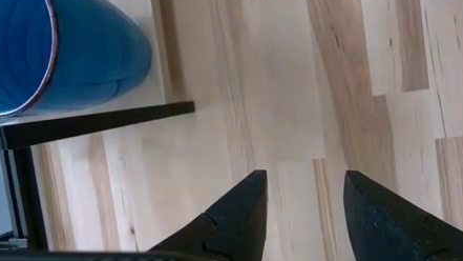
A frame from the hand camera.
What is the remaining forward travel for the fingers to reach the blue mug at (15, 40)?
13.4 centimetres
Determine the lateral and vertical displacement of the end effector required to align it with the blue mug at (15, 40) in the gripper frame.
Left: 18.7 centimetres, up: 3.3 centimetres
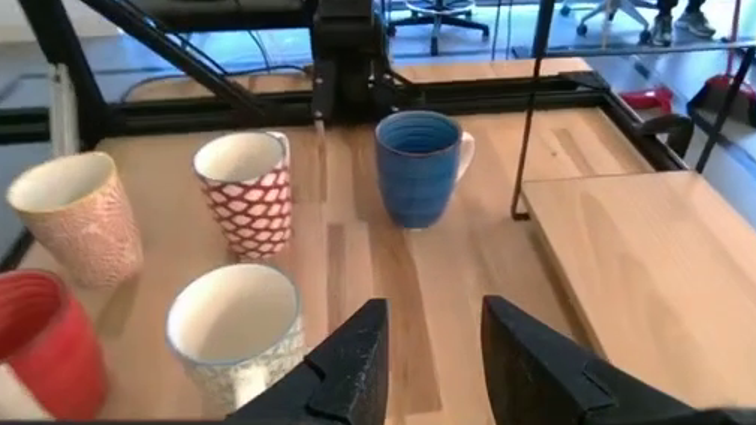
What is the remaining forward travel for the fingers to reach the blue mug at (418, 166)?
35.3 centimetres
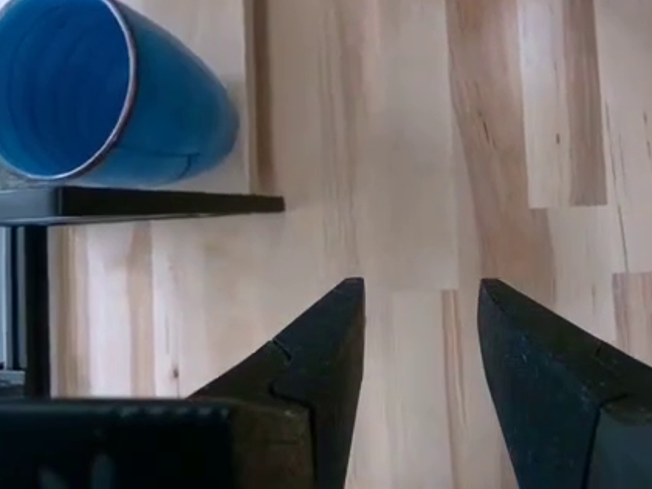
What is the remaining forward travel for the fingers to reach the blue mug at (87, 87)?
17.1 centimetres
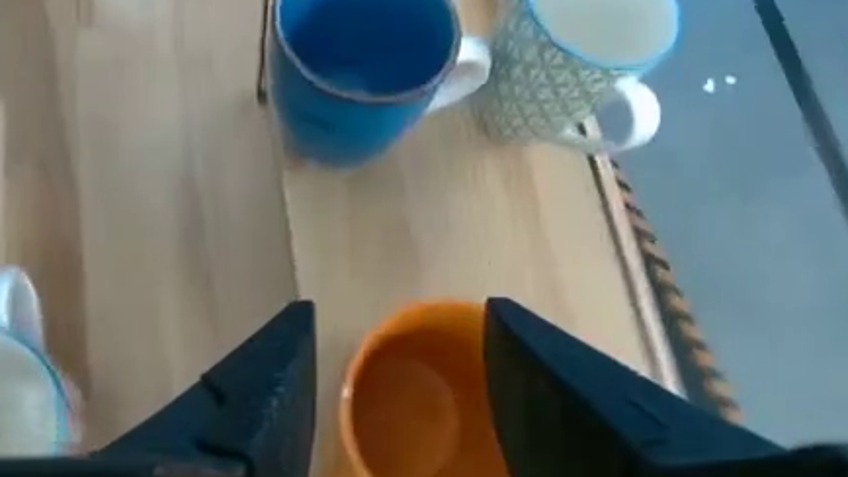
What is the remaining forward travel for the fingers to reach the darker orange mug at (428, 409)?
17.7 centimetres
